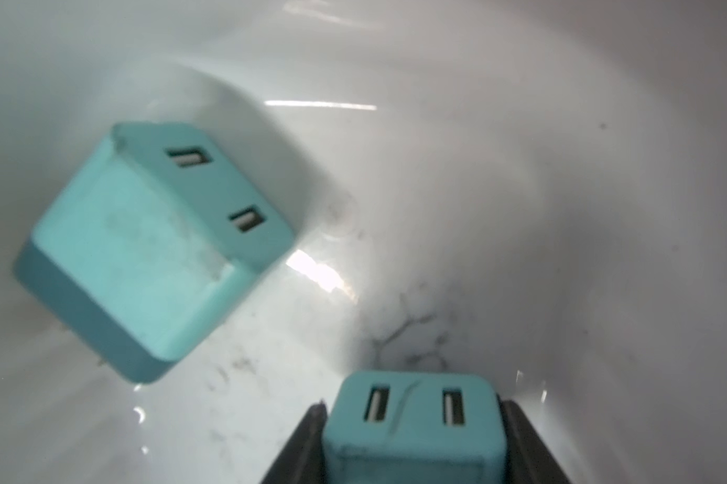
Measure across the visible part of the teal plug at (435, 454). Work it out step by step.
Physical size ≈ 3.6 cm
Opposite edges: (324, 454), (506, 454)
Size in pixels = 506 - 324 = 182 px
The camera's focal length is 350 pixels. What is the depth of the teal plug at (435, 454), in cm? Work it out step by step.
Distance = focal length * physical size / size in pixels = 350 * 3.6 / 182 = 6.9 cm
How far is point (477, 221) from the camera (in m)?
0.087
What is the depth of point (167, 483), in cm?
12.0
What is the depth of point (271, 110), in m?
0.079
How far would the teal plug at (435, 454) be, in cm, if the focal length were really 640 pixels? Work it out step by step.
Distance = focal length * physical size / size in pixels = 640 * 3.6 / 182 = 12.7 cm
